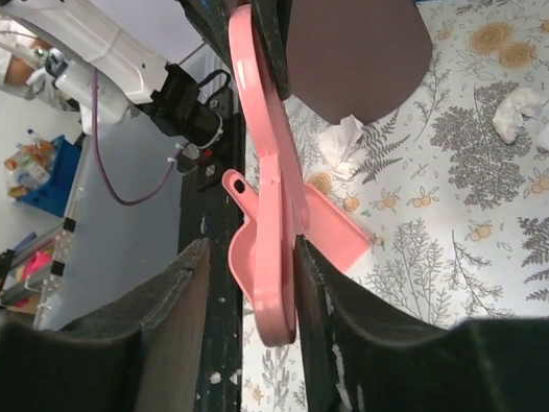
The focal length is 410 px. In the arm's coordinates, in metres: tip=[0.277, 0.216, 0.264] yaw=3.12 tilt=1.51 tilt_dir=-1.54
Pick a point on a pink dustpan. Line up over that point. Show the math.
Pink dustpan: at (257, 269)
Where the gripper would land: (465, 369)
Offset right in the picture ≈ 0.015 m, ignoring height (the point only appears left of the landing spot because of the viewpoint)
Offset up in the picture ≈ -0.019 m, ignoring height (the point only appears above the landing spot because of the viewpoint)
Picture right, in the arm's axes = (cos(yaw), sin(yaw)) = (cos(3.12), sin(3.12)) = (-1.000, 0.022)
Picture up, in the arm's axes = (-sin(yaw), cos(yaw)) = (-0.022, -1.000)
Move = offset right · picture right + offset up · picture up = 0.015 · (-1.000, 0.022) + (-0.019) · (-0.022, -1.000) = (-0.015, 0.019) m
Target = tip + move = (0.277, 0.216) + (-0.015, 0.019) = (0.262, 0.235) m
Length of the move = √((-0.015)² + 0.019²) = 0.024 m
Lined up before moving (within 0.02 m)? 0.024 ≥ 0.02, so no
